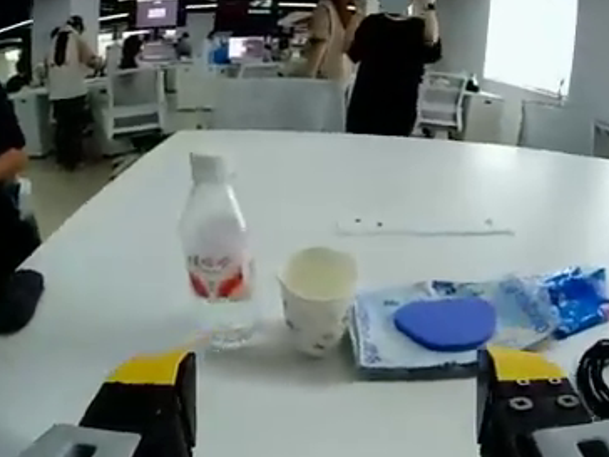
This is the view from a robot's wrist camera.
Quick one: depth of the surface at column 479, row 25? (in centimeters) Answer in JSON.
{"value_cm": 384.9}
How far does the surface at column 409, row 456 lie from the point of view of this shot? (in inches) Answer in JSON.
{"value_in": 8.3}
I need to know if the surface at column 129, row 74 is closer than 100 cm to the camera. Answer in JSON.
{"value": false}
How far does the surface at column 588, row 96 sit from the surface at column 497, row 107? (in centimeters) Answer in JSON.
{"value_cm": 100.6}
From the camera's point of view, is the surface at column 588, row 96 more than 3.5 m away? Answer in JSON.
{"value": false}
